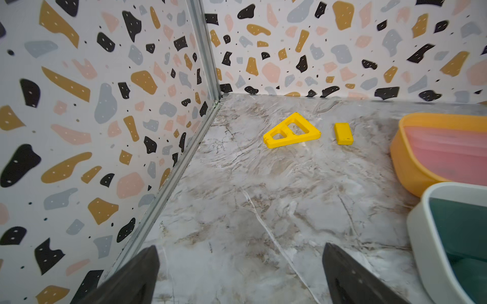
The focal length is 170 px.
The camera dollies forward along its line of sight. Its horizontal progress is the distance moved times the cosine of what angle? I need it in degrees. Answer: Roughly 47°
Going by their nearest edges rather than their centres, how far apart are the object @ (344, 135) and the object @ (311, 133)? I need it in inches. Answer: Roughly 1.4 inches
